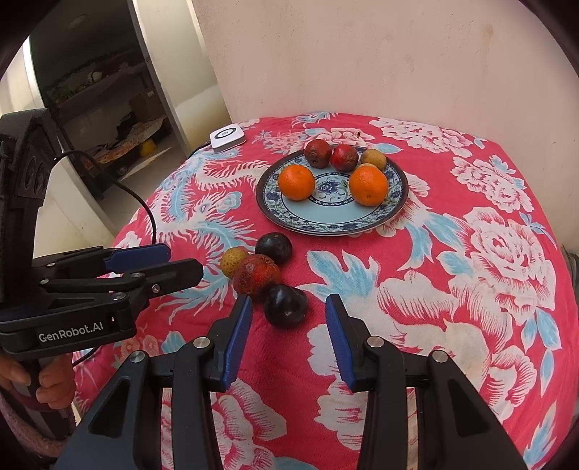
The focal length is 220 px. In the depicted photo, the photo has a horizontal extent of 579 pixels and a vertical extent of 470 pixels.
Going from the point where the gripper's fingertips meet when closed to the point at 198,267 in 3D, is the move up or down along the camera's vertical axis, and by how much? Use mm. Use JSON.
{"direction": "up", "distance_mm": 21}

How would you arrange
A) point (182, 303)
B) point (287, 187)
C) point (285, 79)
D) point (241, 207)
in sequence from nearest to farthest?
point (182, 303), point (287, 187), point (241, 207), point (285, 79)

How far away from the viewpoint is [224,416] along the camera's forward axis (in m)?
0.103

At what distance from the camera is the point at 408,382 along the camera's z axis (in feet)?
0.204

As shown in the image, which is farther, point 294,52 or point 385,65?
point 294,52

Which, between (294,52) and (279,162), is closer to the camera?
(279,162)

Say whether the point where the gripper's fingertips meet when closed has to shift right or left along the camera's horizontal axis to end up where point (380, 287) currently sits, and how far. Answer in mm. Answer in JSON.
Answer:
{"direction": "right", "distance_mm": 60}

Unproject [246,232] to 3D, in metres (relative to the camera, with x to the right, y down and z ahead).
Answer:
(-0.039, -0.010, 0.200)

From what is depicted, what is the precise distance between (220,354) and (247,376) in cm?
6.2

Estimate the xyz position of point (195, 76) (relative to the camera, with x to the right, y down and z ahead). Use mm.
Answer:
(-654, -1152, 1112)

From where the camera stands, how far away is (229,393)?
11.3 cm

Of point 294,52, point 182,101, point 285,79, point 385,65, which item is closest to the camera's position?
point 385,65

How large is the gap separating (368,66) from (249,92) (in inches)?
9.18

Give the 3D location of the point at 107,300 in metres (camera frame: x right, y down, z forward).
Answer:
(-0.075, 0.023, 0.066)

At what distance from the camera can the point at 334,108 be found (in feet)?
1.125

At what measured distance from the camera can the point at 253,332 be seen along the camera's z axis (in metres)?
0.138

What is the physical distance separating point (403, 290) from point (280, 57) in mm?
403

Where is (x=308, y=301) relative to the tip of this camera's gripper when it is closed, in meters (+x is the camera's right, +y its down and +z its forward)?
(0.010, -0.001, 0.003)

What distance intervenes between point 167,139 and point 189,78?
1689 mm

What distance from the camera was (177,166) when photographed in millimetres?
1688

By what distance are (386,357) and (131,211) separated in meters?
1.928

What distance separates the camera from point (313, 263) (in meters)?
0.165

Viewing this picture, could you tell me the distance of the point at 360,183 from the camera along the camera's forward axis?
17.1cm

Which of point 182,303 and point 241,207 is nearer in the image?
point 182,303

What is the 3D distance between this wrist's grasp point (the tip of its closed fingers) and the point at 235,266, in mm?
52

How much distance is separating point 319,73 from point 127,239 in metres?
0.397

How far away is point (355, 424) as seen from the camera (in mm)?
89
